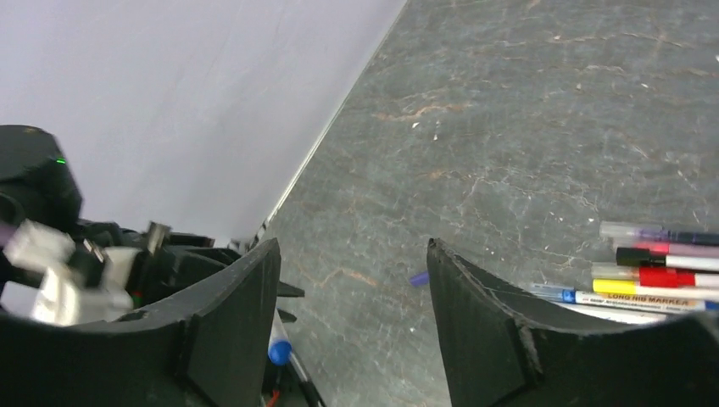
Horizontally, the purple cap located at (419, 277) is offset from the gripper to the right.
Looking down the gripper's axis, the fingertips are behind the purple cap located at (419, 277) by 131 millimetres.
